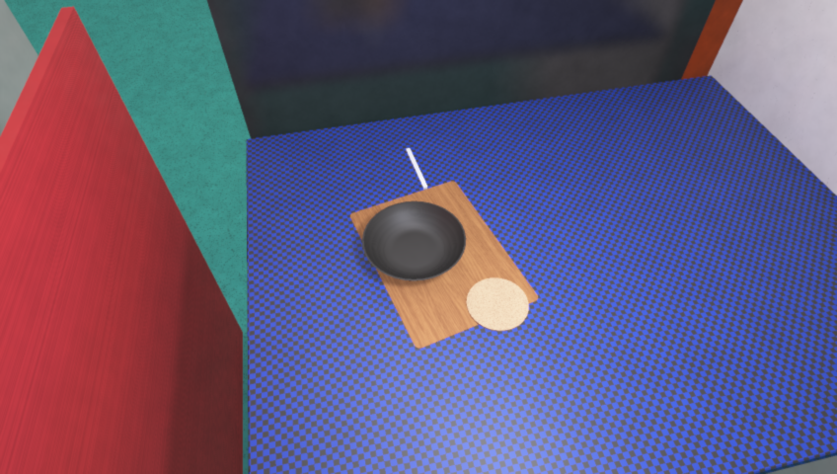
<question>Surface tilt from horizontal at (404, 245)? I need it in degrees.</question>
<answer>about 0°</answer>
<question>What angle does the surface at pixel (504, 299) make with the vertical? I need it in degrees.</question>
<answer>about 90°</answer>
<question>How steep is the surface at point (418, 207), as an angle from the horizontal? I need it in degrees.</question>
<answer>about 50°</answer>
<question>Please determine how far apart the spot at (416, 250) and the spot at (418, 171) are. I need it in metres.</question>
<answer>about 0.210 metres</answer>
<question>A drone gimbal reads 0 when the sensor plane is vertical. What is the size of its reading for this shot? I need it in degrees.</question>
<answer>about 50°</answer>
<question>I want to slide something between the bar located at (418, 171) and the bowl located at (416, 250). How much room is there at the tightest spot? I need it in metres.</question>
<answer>about 0.077 metres</answer>
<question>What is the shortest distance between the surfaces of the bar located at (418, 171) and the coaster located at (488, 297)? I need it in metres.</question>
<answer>about 0.249 metres</answer>
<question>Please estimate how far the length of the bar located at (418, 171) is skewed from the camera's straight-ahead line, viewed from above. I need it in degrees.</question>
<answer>about 17°</answer>
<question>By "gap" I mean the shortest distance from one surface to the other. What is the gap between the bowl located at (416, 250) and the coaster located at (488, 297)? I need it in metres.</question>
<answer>about 0.049 metres</answer>
